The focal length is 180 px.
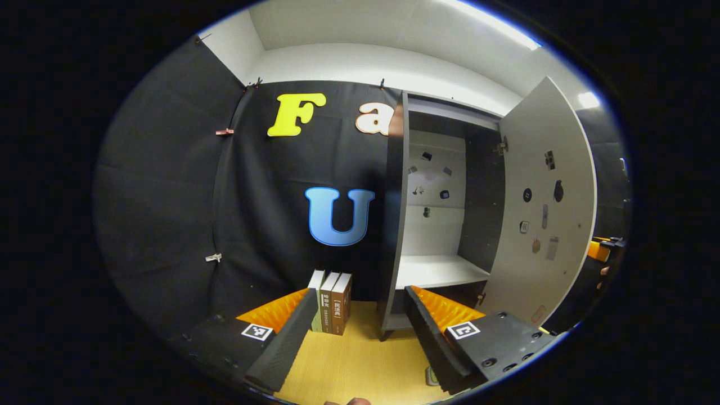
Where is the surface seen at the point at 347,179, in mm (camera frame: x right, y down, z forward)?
(-47, -140, 851)

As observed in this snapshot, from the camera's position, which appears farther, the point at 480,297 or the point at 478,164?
the point at 478,164

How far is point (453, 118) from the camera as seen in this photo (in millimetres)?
451

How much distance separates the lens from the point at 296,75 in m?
0.78

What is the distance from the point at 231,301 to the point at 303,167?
924 millimetres

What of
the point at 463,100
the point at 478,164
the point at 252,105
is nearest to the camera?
the point at 478,164

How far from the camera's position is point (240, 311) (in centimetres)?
67.9

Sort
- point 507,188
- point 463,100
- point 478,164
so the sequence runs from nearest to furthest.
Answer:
point 507,188, point 478,164, point 463,100

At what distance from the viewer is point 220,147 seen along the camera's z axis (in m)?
0.67

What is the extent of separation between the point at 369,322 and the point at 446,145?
960 millimetres

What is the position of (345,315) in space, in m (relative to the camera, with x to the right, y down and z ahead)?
(-0.043, 0.473, 0.555)

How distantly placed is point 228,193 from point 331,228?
555 millimetres

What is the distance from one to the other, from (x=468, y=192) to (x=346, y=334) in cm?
85.5

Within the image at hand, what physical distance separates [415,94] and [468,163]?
18.62 inches

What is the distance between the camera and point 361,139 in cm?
84.5

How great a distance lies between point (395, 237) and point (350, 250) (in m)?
0.47

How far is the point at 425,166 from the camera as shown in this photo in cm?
73.3

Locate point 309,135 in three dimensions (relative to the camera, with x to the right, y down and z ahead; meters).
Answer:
(-0.235, -0.391, 0.807)

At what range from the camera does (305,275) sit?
85.0 centimetres

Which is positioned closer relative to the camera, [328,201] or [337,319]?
[337,319]

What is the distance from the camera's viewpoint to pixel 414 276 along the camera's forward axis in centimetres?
51.2

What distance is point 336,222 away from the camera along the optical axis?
2.824 ft

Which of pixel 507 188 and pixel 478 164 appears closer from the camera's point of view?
pixel 507 188
